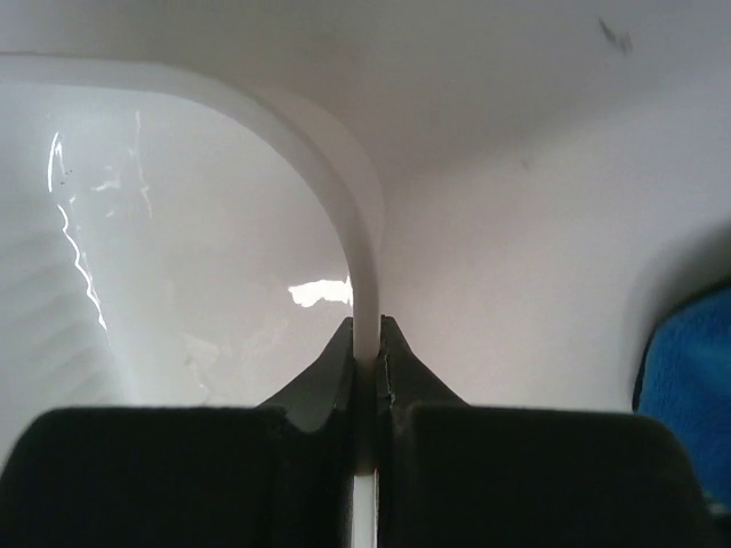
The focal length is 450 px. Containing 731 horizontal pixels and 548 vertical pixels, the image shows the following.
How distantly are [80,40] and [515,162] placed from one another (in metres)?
0.217

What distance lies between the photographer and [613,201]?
19.6cm

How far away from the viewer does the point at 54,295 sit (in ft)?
0.674

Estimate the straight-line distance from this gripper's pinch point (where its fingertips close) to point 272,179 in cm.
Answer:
7.4

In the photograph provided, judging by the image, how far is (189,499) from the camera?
1.19 inches

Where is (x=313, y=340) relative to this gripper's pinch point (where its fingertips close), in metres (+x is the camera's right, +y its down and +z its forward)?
(-0.020, 0.012, 0.061)

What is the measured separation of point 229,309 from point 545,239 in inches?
5.95

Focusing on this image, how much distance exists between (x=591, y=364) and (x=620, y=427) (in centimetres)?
21.2

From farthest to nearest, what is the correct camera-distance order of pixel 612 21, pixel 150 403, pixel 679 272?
pixel 150 403 > pixel 679 272 > pixel 612 21

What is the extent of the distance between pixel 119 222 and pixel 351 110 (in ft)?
0.384

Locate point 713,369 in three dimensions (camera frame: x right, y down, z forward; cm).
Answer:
(14.7, 4.0, 19.0)

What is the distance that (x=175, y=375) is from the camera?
234 mm

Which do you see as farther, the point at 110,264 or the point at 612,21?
the point at 110,264

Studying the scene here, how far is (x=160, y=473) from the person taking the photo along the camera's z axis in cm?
3.1

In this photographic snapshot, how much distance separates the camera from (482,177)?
8.00 inches

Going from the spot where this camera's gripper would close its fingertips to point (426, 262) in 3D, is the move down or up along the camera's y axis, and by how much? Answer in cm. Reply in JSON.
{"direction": "up", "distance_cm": 2.5}

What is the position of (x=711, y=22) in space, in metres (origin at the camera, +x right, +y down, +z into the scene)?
(0.131, -0.097, 0.170)

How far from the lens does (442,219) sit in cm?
21.2

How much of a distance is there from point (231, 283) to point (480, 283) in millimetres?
118

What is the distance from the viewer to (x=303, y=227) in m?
0.188

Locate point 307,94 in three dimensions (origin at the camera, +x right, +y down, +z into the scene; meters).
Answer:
(-0.028, -0.084, 0.206)

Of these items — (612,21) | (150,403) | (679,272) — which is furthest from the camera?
(150,403)

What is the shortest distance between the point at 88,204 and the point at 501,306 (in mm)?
199

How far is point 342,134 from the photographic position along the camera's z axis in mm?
208

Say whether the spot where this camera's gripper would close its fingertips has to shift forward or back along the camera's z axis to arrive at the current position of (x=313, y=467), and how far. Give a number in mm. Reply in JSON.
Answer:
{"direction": "back", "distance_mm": 100}

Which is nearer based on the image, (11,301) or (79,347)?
(11,301)

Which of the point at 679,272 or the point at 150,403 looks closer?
the point at 679,272
